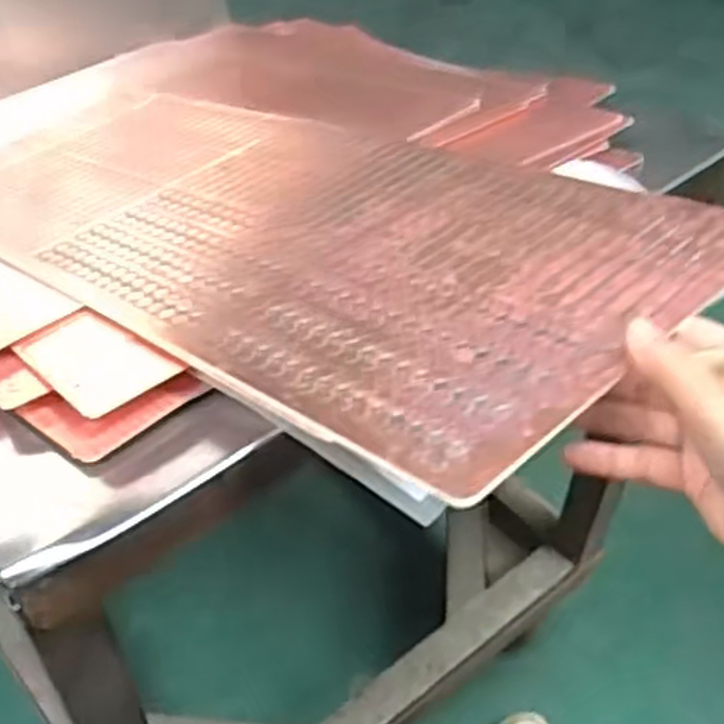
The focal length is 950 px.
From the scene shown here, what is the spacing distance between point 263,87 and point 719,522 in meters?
0.596

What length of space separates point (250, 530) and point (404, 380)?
71.8 centimetres

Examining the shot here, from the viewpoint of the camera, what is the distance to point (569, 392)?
1.339ft

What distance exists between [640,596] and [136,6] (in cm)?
84.3

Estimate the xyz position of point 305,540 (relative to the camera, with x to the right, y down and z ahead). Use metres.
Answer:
(-0.067, 0.211, 1.119)

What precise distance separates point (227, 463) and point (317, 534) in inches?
27.15

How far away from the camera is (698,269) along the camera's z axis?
47.1 cm

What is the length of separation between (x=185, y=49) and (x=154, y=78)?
59 mm

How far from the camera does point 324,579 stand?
1115 millimetres

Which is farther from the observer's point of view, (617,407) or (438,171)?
(438,171)

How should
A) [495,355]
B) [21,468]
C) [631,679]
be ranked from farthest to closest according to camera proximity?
[631,679] > [21,468] > [495,355]

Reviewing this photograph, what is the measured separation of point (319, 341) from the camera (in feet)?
1.540

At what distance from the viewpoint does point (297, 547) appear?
1.114 meters

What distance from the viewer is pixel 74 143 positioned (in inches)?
30.67

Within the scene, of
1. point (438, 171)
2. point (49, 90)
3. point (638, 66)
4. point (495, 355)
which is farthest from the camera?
point (638, 66)

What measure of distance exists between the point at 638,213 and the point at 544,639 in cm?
69.8

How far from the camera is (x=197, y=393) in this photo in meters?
0.490

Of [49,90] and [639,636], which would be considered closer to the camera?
[49,90]

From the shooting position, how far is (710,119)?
191.8 cm

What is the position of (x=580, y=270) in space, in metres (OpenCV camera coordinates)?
(0.109, -0.046, 0.486)

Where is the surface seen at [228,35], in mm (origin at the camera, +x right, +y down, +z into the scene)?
(-137, -332, 974)

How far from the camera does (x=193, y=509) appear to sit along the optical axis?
1.483 ft

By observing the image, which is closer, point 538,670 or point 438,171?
point 438,171
